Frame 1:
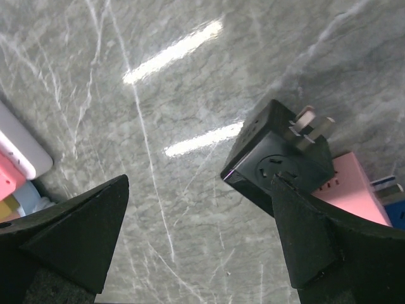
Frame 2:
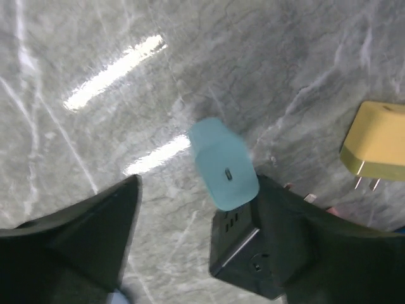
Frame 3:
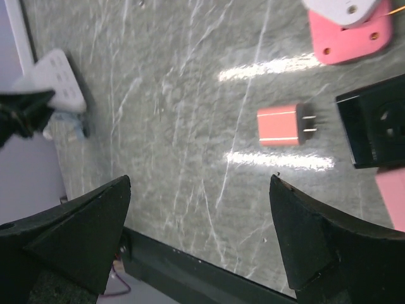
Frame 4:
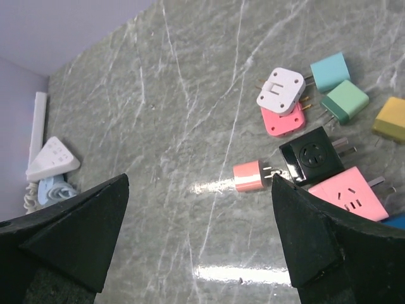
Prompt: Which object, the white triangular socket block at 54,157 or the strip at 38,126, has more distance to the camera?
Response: the strip

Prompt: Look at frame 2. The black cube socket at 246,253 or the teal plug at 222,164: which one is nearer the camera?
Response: the teal plug

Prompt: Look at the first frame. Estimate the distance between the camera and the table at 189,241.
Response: about 0.332 meters

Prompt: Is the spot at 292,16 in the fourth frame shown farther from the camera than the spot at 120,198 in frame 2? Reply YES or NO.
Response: YES

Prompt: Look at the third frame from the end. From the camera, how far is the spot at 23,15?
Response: about 0.152 meters

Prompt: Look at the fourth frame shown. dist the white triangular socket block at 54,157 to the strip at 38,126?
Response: about 0.212 meters

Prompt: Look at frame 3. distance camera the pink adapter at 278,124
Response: about 0.251 meters

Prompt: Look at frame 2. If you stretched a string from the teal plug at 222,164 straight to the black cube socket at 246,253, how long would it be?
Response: about 0.071 meters

